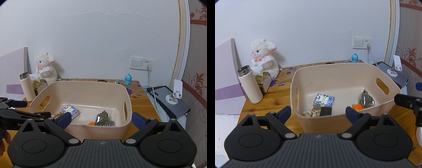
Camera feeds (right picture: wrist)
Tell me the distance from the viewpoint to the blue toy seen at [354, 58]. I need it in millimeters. About 580 millimeters
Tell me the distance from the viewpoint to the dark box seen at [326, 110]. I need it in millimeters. About 283 millimeters
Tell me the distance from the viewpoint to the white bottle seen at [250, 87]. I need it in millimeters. About 302 millimeters
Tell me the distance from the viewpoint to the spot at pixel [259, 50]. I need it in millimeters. About 396 millimeters
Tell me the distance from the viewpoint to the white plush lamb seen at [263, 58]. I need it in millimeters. About 416 millimeters
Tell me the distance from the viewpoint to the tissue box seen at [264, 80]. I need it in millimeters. About 399 millimeters
